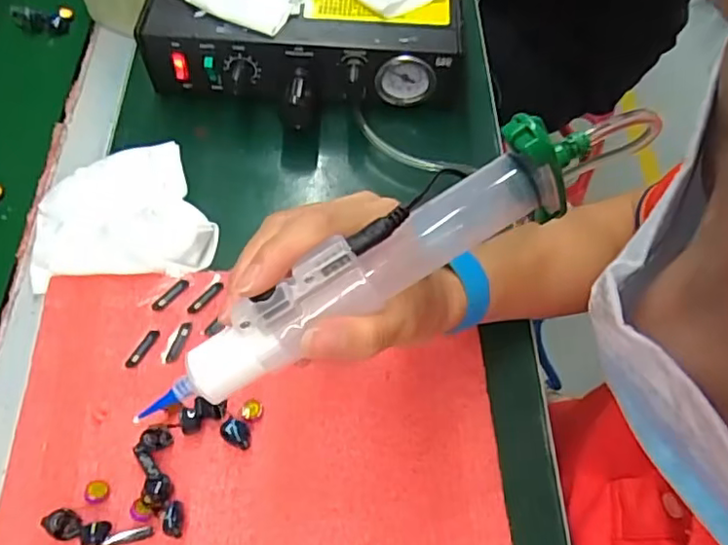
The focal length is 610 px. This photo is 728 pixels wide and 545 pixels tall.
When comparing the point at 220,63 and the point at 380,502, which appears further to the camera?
the point at 220,63

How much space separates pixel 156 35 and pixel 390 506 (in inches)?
13.80

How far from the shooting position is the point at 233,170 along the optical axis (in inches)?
17.97

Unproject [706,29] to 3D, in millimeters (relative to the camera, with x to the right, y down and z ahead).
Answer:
(483, -343, 859)

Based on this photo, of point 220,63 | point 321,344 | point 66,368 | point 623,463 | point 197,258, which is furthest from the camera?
point 220,63

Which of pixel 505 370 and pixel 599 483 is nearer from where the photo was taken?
pixel 599 483

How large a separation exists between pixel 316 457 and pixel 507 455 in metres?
0.108

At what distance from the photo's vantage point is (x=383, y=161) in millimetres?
461

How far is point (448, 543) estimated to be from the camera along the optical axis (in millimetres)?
318

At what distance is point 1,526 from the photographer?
0.315 meters

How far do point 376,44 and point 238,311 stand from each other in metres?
0.275

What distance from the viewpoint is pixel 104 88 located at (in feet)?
1.594

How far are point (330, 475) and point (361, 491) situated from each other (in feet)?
0.061

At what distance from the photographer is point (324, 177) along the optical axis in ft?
1.467

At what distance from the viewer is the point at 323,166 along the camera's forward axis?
450 mm

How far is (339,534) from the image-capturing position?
319mm

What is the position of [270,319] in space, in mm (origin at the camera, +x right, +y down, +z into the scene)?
(-36, 18, 233)

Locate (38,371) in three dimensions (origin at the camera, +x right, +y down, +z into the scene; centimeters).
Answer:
(-19.1, 5.8, 35.6)

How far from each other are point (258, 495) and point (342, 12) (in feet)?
1.102

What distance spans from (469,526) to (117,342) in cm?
23.0

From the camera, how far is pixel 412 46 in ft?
1.421

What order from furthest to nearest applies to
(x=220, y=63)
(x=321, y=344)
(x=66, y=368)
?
(x=220, y=63) → (x=66, y=368) → (x=321, y=344)

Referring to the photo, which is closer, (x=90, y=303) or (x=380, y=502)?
(x=380, y=502)
